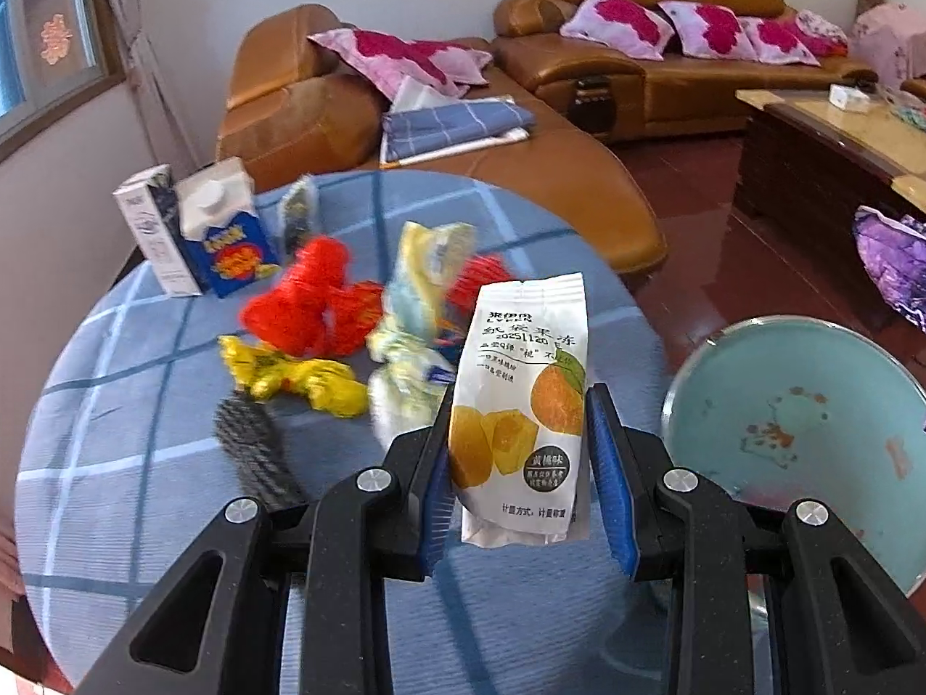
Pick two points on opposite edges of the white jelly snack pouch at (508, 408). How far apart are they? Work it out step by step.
Actual size ≈ 3.1 cm
Opposite edges: (452, 406), (583, 412)
Apparent size = √((583 − 452)² + (412 − 406)²) = 131 px
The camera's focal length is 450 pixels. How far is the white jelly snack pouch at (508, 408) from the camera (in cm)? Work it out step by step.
Depth = focal length × actual size ÷ apparent size = 450 × 3.1 ÷ 131 = 10.6 cm
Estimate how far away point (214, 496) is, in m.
0.202
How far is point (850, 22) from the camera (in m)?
2.752
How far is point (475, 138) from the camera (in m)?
1.054
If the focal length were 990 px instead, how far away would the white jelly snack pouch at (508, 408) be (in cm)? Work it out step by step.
Depth = focal length × actual size ÷ apparent size = 990 × 3.1 ÷ 131 = 23.4 cm
